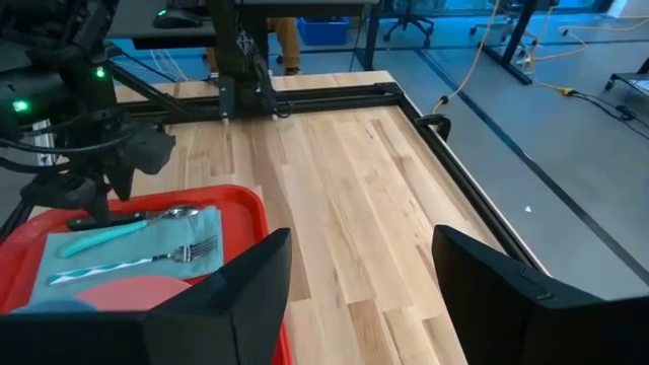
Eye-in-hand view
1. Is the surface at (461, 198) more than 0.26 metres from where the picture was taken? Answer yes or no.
Yes
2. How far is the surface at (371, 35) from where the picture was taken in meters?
About 2.79 metres.
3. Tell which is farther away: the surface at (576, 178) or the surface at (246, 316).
The surface at (576, 178) is further.
